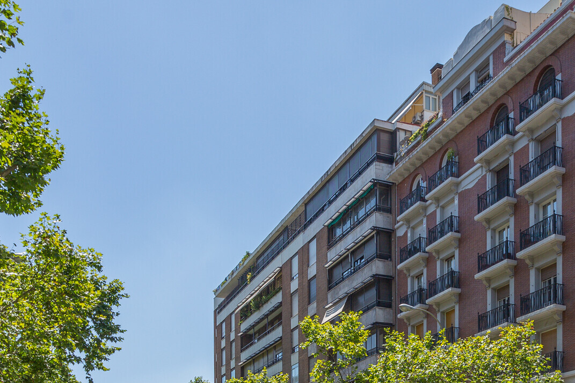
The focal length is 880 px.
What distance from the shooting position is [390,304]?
2152 inches

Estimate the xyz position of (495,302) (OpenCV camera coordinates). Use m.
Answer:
(10.03, 5.34, 41.86)

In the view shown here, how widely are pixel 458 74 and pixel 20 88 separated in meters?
30.7

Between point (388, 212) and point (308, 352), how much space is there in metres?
16.0

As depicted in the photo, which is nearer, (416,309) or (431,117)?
(416,309)

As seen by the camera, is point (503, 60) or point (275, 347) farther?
point (275, 347)

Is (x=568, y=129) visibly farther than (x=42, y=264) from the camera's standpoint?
Yes

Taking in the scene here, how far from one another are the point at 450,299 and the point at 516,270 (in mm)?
6208

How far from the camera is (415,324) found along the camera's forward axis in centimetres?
5016

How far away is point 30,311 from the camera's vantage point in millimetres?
26983

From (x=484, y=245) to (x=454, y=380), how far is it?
10.3 metres

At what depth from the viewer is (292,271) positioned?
7272cm

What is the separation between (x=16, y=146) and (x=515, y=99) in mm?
27426

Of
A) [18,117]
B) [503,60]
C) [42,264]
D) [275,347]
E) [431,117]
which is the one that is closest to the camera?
[18,117]

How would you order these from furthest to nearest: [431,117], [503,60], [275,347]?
[275,347] > [431,117] > [503,60]

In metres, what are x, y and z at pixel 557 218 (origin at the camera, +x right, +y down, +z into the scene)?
(11.40, 1.14, 36.59)

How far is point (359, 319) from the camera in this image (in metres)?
56.0

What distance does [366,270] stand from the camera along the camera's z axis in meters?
55.8

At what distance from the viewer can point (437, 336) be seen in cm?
4582

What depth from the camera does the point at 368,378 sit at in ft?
135

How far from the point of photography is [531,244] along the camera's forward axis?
38029 millimetres

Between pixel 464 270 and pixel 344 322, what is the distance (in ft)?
22.1

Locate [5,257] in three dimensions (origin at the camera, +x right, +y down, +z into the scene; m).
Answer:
(-6.51, 1.54, 20.66)
